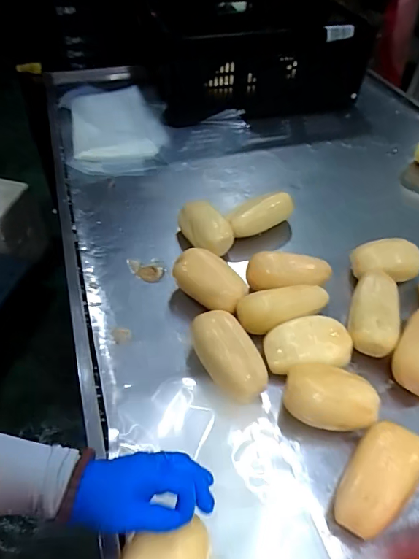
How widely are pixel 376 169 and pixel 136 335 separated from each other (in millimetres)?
769

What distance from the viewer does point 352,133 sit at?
47.69 inches

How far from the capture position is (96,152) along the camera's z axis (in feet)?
3.408

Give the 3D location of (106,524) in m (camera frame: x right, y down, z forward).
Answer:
(-0.093, 0.221, 0.367)

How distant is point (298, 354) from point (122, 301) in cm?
31.9

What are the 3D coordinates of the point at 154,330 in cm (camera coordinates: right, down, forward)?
(-9.3, 8.5, 68.5)

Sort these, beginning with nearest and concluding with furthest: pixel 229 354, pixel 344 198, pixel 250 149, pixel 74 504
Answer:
pixel 74 504 → pixel 229 354 → pixel 344 198 → pixel 250 149

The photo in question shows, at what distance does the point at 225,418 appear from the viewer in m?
0.555

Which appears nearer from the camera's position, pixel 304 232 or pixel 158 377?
pixel 158 377

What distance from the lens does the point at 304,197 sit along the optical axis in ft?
3.144

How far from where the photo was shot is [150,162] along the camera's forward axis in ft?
3.400

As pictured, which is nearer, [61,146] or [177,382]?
[177,382]

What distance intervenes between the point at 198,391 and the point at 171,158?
2.159 ft

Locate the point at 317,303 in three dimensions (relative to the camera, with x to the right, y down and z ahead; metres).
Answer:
(0.175, 0.039, 0.657)

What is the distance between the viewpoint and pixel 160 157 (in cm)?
104.0

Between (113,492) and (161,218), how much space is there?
1.949ft

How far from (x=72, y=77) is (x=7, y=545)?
153.3 cm

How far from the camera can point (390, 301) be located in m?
0.652

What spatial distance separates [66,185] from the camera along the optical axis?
92.6 centimetres

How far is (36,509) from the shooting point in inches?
14.51

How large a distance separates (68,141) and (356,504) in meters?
0.960

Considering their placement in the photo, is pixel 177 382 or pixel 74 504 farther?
pixel 177 382

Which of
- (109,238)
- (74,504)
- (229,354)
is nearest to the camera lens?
(74,504)
